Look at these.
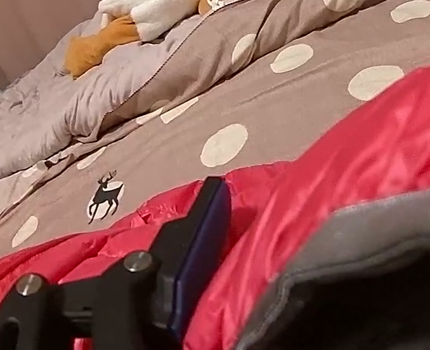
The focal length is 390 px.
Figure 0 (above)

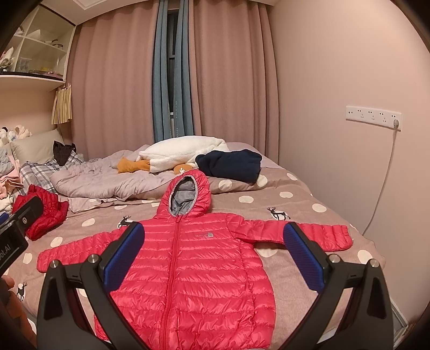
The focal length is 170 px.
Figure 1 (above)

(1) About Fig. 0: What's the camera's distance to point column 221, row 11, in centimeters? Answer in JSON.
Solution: {"value_cm": 58.9}
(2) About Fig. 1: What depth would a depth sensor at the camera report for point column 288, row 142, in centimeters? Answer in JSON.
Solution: {"value_cm": 143.6}
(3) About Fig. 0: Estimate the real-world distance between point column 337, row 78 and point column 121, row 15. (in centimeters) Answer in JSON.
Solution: {"value_cm": 54.1}
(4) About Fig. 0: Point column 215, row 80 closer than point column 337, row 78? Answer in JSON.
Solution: {"value": false}
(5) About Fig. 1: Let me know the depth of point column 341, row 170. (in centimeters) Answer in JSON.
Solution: {"value_cm": 83.2}
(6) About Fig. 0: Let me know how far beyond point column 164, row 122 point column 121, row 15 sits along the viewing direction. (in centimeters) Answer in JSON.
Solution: {"value_cm": 17.8}
